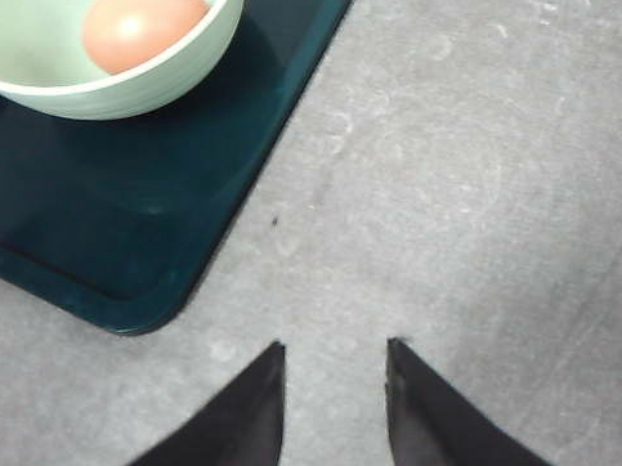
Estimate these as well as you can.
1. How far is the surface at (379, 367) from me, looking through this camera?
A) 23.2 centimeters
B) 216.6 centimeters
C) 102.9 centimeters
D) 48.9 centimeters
A)
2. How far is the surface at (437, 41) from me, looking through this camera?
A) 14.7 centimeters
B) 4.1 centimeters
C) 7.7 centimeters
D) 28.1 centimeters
D)
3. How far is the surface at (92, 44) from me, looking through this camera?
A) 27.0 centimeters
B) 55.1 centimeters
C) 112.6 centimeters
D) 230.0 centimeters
A)
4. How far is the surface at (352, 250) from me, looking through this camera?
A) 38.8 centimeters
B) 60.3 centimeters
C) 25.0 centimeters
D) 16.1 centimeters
C)
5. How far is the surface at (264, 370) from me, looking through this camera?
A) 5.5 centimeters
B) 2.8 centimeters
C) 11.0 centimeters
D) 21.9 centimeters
C)
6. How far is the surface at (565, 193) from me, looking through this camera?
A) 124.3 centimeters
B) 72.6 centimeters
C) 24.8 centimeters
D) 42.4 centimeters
C)
